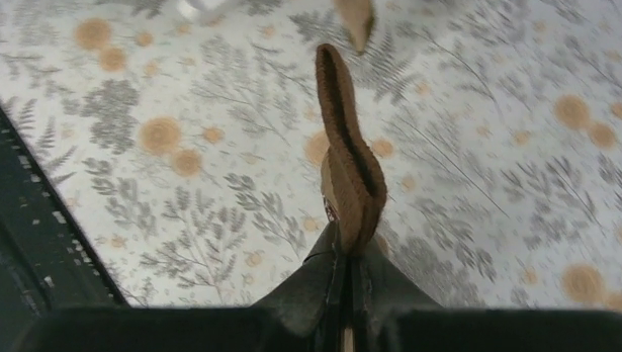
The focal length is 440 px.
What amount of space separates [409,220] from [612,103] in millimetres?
263

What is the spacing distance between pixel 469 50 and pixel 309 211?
0.253m

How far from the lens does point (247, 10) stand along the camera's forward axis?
19.65 inches

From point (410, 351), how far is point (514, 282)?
0.421 metres

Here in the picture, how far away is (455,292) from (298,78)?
27.0 centimetres

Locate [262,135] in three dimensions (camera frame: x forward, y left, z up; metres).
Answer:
(0.456, 0.049, 0.042)

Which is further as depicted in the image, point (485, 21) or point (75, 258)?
point (485, 21)

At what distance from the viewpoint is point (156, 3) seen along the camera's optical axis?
50.7cm

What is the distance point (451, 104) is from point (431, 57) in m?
0.060

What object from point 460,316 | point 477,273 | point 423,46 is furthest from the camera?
point 423,46

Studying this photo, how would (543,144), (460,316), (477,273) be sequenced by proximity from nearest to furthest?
(460,316), (477,273), (543,144)

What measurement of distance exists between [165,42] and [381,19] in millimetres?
240

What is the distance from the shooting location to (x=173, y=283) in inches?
16.48

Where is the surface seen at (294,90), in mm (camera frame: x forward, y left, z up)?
(468, 16, 90)

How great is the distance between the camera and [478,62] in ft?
1.534

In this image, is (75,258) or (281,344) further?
(75,258)

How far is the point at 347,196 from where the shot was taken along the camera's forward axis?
0.111 meters

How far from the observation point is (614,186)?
1.378ft

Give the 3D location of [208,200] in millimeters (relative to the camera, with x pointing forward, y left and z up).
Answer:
(439, 99, -24)

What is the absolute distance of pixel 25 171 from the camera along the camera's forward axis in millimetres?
457

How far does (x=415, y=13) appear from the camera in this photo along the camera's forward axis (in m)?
0.489

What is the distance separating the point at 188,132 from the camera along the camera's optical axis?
0.461m

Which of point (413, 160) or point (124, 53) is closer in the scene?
point (413, 160)
